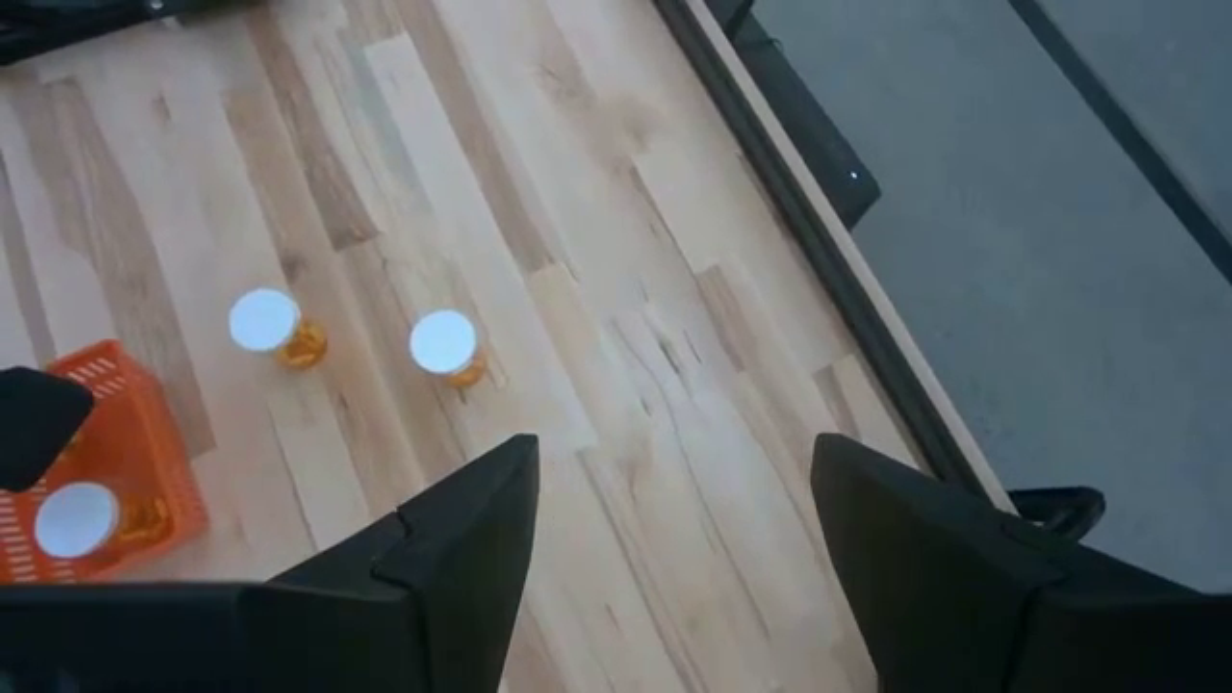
[request] Is the round white cap at (262,310) over 2.2 centimetres wide?
Options: No | Yes
[reply] Yes
[request] Which way in the image, up or down, should the robot move the round white cap at (262,310) to put it at the basket at (126,445)?
Options: down | up
[reply] down
[request] right or left: to end up in the horizontal centre of the frame, which way does the basket at (126,445) move?
Options: left | right
[reply] right
[request] Which side of the image should the round white cap at (262,310) move toward to become horizontally centred?
Options: right | left
[reply] right
